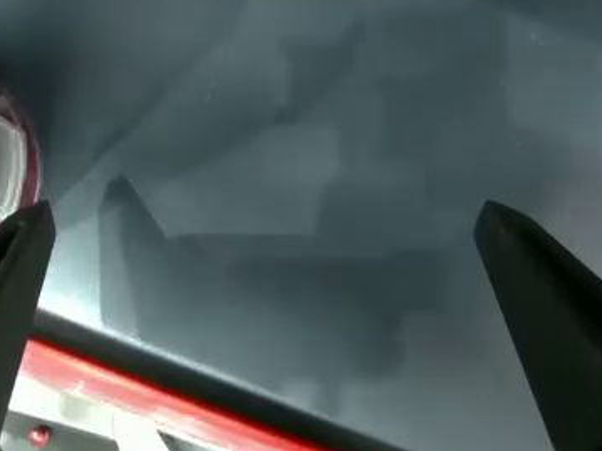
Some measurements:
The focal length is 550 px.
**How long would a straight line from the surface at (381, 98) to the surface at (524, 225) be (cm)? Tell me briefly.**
My estimate is 6.9 centimeters.

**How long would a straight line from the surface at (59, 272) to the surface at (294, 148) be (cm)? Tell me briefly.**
My estimate is 7.7 centimeters.

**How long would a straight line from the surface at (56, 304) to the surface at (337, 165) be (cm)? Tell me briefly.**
My estimate is 9.1 centimeters.

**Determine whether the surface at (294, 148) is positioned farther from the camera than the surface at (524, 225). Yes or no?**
yes

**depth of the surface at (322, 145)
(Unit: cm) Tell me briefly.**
The depth is 16.7 centimeters.

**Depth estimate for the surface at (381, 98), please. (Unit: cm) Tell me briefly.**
17.2 centimeters.

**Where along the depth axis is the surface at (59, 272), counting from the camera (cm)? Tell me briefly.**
I'd say 15.1 centimeters.

